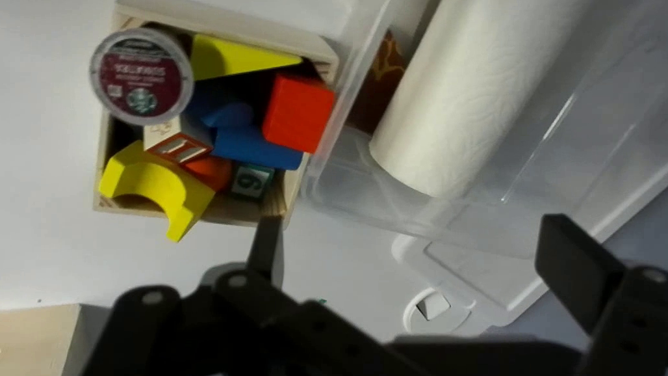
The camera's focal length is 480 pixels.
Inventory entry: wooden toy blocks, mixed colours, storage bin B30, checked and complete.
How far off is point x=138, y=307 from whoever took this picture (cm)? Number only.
10.5

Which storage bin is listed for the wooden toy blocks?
The wooden toy blocks are listed in storage bin B30.

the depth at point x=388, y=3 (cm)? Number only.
34.1

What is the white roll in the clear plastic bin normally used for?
It looks like a roll of paper towels, which is normally used for wiping up spills and cleaning surfaces.

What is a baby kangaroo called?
A baby kangaroo is called a joey.

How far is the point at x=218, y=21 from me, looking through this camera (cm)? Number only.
27.8

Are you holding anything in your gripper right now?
No, my gripper fingers are spread apart and I don't see anything held between them.

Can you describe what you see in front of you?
I see a pale surface with a small wooden box of colourful blocks, and a round pod with a dark red lid resting on top of them. Next to it is a clear plastic bin with a white paper roll inside. My dark gripper fingers show along the bottom of the view.

